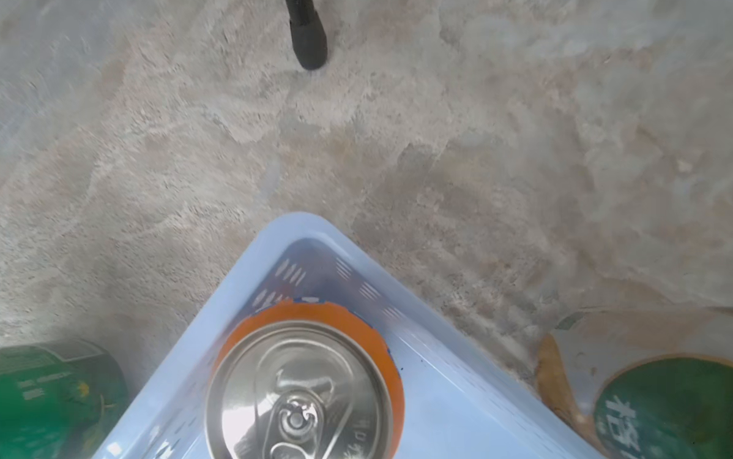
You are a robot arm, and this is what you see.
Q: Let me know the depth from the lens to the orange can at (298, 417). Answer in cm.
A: 11.6 centimeters
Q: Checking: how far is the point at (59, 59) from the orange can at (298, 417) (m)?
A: 0.268 meters
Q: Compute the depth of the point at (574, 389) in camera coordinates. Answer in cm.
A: 18.6 centimeters
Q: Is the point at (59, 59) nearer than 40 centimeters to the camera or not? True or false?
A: true
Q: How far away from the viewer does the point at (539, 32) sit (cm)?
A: 25.9 centimeters
